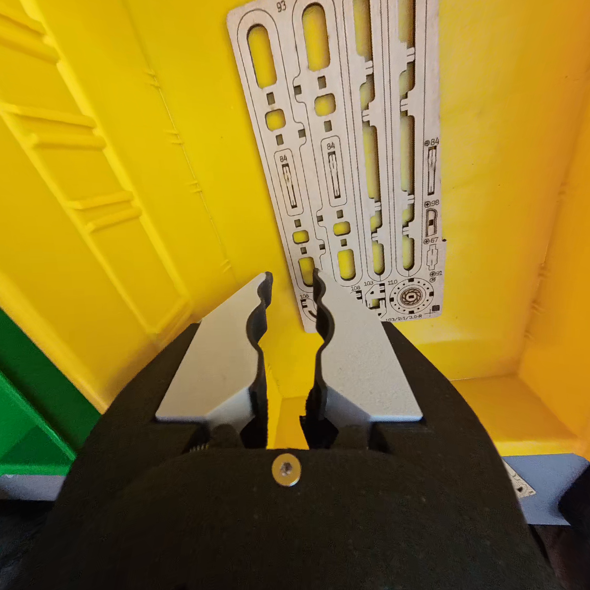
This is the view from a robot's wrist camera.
Query: which of the point at (52, 165) and the point at (234, 210) does the camera see from farther away
Tell me briefly.
Result: The point at (234, 210) is further.
Query: which of the point at (398, 477) and the point at (310, 431) does the camera see from farther away
Tell me briefly.
Result: The point at (310, 431) is further.
Query: which of the point at (120, 119) and the point at (436, 379) does the camera see from farther away
Tell me briefly.
Result: The point at (120, 119) is further.
Query: Guess how far the point at (205, 362) is from the lens. In centimeters, please. Tell me briefly.
Result: It's 7.9 centimetres away.
